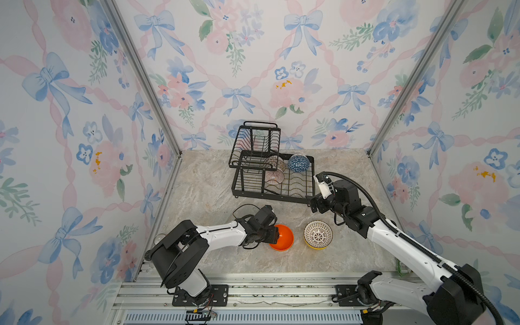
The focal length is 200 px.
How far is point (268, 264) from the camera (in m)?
0.828
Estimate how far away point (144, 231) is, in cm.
93.5
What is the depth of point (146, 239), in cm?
93.4
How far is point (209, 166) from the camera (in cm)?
116.5
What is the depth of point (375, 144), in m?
1.196
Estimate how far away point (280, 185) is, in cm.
105.8
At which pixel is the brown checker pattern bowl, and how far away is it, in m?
(279, 164), 1.114 m
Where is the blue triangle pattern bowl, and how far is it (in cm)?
(297, 163), 113.3 cm
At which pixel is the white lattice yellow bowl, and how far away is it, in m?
(317, 234), 0.868 m
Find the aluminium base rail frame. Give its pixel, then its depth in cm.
(310, 299), 75.0 cm
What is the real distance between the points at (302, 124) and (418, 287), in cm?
85.0
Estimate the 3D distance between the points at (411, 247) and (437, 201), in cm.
46.5
